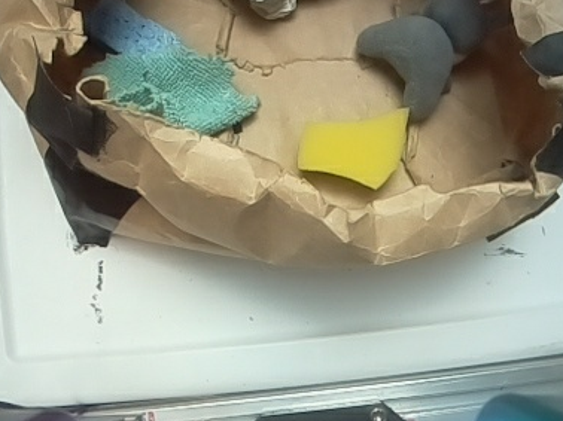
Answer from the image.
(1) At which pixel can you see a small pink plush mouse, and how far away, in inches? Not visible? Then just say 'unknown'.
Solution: unknown
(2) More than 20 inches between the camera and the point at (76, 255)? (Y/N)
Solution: N
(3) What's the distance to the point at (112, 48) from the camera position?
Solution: Approximately 10.7 inches
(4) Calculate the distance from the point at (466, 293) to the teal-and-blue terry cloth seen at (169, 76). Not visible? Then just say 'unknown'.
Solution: Approximately 8.1 inches
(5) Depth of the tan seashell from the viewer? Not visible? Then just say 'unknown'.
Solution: unknown
